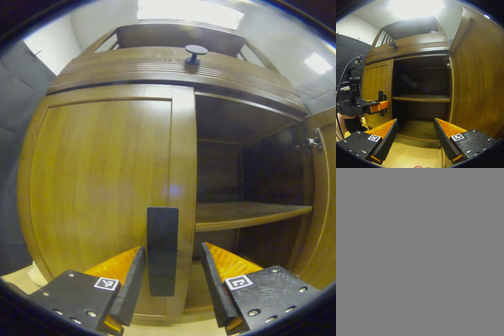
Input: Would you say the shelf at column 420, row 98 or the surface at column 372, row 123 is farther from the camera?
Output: surface at column 372, row 123
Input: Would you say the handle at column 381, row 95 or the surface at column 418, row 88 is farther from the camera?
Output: surface at column 418, row 88
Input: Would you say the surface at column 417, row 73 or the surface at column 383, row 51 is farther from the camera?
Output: surface at column 417, row 73
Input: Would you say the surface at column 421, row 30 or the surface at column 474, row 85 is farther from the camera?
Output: surface at column 421, row 30
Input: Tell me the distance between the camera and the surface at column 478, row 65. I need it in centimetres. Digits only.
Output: 9.8
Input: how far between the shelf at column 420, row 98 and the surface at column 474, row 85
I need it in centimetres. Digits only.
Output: 22.0
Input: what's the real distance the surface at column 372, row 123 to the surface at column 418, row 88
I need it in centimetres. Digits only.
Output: 48.7
